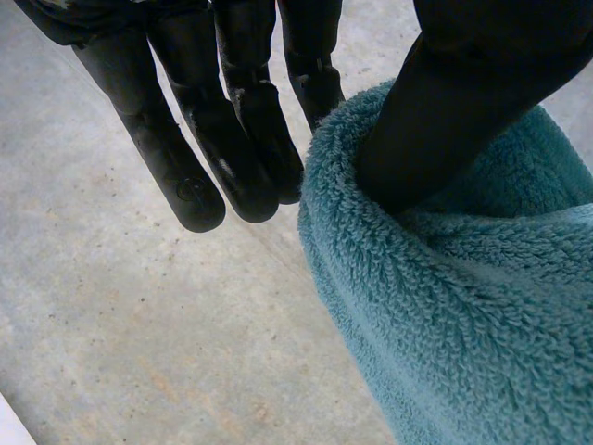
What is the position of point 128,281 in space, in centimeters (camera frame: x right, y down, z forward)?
(-36.2, 12.0, 77.6)

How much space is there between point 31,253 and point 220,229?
0.419 metres

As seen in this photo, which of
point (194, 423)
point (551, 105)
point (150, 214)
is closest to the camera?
point (194, 423)

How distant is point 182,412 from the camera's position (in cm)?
68.9

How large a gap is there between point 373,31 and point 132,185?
780 millimetres

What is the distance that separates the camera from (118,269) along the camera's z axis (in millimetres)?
785

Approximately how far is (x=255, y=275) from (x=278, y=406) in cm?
26.1

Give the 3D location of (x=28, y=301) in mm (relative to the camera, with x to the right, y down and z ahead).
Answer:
(-568, 161, 761)

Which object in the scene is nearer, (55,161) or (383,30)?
(55,161)

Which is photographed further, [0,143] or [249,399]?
[0,143]

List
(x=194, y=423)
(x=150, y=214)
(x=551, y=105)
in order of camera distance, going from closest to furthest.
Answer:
(x=194, y=423) → (x=150, y=214) → (x=551, y=105)

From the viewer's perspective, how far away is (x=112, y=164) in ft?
2.874

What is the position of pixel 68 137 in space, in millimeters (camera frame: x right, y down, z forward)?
(-574, -220, 903)

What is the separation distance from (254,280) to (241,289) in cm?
3.3

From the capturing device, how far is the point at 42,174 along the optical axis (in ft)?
2.844

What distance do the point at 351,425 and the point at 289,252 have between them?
0.360m

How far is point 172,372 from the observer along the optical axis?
0.714m

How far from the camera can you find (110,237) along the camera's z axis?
2.658ft

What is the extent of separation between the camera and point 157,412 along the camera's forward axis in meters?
0.689

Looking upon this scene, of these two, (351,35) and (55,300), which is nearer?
(55,300)

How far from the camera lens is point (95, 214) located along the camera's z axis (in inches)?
32.68

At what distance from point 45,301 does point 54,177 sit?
0.983ft

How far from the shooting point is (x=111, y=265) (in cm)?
78.8
